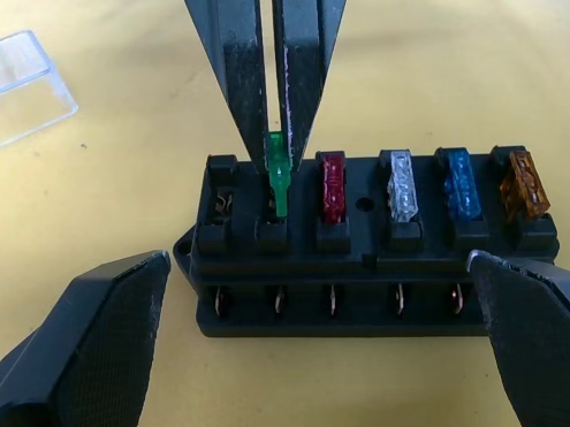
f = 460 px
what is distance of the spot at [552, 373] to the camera 7.2 cm
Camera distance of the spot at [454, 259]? 11.4 cm
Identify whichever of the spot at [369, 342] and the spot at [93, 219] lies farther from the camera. The spot at [93, 219]
